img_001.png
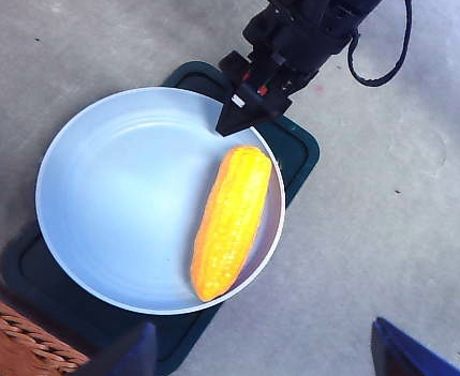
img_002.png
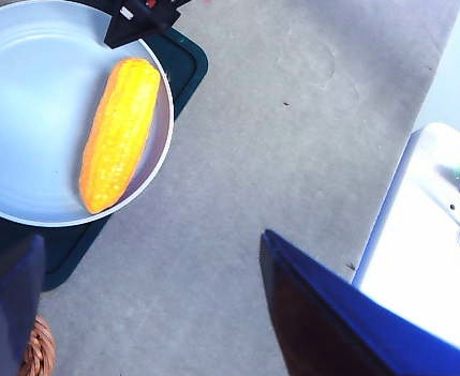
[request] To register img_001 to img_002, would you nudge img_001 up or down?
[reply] up
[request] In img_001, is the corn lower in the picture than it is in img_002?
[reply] yes
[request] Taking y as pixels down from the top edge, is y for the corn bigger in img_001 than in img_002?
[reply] yes
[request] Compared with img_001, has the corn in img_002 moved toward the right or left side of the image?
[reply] left
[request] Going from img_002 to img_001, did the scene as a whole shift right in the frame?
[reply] yes
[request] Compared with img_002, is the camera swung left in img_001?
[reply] yes
